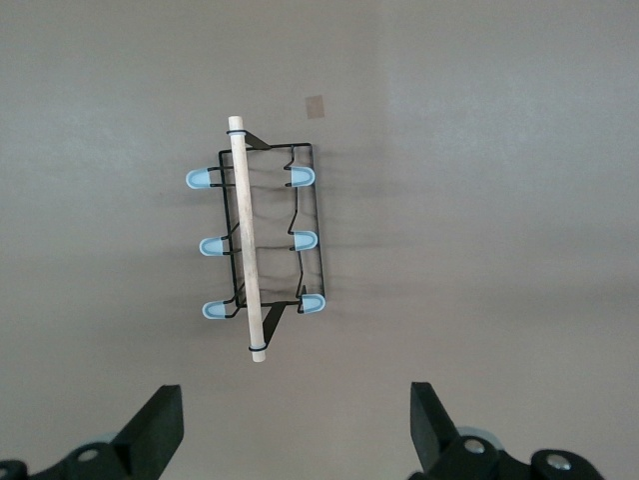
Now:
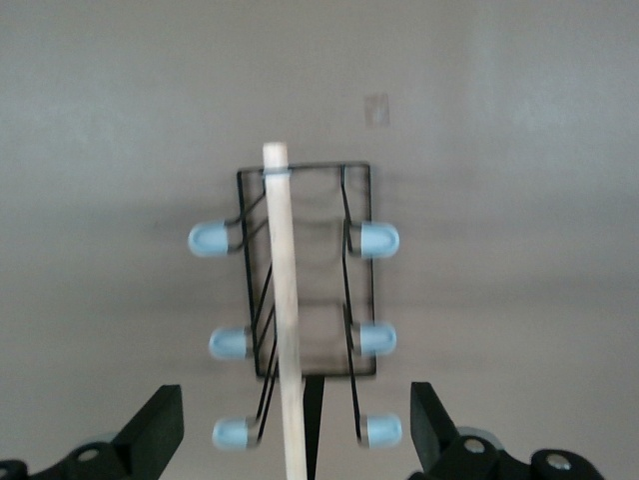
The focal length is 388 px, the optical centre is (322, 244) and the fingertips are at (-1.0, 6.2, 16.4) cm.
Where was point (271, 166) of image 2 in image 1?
[232, 129]
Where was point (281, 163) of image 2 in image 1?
[239, 127]
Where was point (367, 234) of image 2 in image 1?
[295, 173]
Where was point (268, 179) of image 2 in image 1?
[231, 137]
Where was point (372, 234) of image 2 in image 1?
[298, 173]
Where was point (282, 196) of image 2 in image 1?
[240, 147]
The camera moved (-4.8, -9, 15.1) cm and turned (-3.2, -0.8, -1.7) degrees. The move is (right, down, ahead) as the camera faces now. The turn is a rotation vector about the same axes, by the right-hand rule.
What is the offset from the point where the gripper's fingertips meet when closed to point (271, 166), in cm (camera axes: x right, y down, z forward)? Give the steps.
Match in image 1: (232, 129)
Lens distortion: small
Without the rotation = (232, 129) rotated by (3.2, 0.8, 1.7) degrees = (240, 103)
Disparity in y = 103 - 166 = -63 px
Pixels from centre = 103 - 244 = -141 px
Depth = (focal length * move down - pixels from centre * move ahead) / disparity = (388 * (-9) - (-141) * 15.1) / (-63) = (-3492 - (-2129.1)) / (-63) = -1362.9 / (-63) = 21.6 cm
Right of the camera = (x - centre x) * depth / focal length = (271 - 322) * 21.6 / 388 = -2.8 cm
Down from the camera = (y - centre y) * depth / focal length = (166 - 244) * 21.6 / 388 = -4.3 cm
Offset = (right, down, depth) - fingertips = (-2.8, -4.3, 21.6) - (-1.0, 6.2, 16.4) = (-1.8, -10.5, 5.2) cm
Between the fingers? no
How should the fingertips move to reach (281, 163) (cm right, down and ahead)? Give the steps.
Match in image 1: (239, 127)
Lens distortion: small
Without the rotation = (239, 127) rotated by (3.2, 0.8, 1.7) degrees = (247, 101)
Disparity in y = 101 - 163 = -62 px
Pixels from centre = 101 - 244 = -143 px
Depth = (focal length * move down - pixels from centre * move ahead) / disparity = (388 * (-9) - (-143) * 15.1) / (-62) = (-3492 - (-2159.3)) / (-62) = -1332.7 / (-62) = 21.5 cm
Right of the camera = (x - centre x) * depth / focal length = (281 - 322) * 21.5 / 388 = -2.3 cm
Down from the camera = (y - centre y) * depth / focal length = (163 - 244) * 21.5 / 388 = -4.5 cm
Offset = (right, down, depth) - fingertips = (-2.3, -4.5, 21.5) - (-1.0, 6.2, 16.4) = (-1.3, -10.7, 5.1) cm
Between the fingers? no
